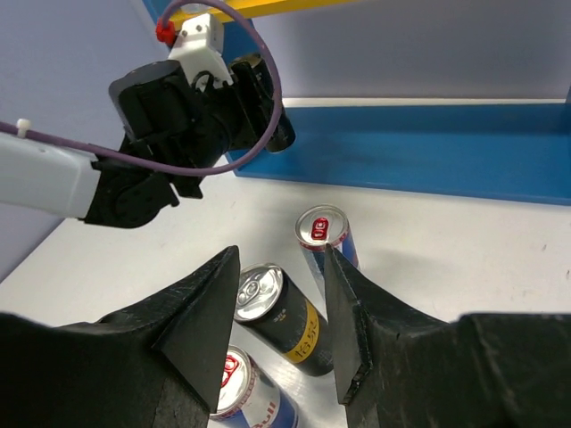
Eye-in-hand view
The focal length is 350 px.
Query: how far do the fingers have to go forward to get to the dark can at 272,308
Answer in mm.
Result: ~36 millimeters.
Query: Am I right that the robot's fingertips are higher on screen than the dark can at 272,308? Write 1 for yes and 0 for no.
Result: 1.
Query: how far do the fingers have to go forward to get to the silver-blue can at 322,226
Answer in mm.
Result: ~121 millimeters.
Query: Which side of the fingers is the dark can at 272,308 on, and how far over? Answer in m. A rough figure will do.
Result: 0.01 meters left.
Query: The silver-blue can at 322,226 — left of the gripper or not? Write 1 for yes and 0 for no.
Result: 0
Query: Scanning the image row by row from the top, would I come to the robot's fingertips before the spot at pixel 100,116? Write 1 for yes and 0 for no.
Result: 0.
